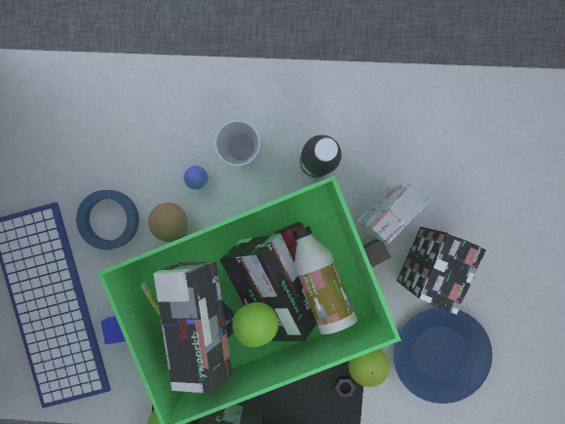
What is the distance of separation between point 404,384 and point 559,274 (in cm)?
33.3

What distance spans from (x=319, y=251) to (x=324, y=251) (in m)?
0.010

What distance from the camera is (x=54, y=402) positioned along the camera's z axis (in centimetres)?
92.6

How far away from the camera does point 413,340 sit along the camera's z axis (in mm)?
926

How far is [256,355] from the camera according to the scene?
931mm

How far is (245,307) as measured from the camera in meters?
0.797

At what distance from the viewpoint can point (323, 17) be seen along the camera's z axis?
1598 millimetres

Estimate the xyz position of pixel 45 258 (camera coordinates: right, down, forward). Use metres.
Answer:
(-0.428, 0.084, 0.915)

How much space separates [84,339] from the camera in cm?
92.2

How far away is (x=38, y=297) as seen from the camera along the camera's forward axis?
920mm

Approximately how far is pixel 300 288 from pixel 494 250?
1.176ft

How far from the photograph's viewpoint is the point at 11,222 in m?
0.913

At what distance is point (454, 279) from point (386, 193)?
19.1 cm

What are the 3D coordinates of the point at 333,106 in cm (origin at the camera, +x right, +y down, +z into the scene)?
(9.0, -18.6, 91.9)

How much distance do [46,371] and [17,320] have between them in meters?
0.109

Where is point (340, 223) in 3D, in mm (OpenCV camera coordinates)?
(102, 21, 915)

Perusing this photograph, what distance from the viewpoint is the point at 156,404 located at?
76.6cm
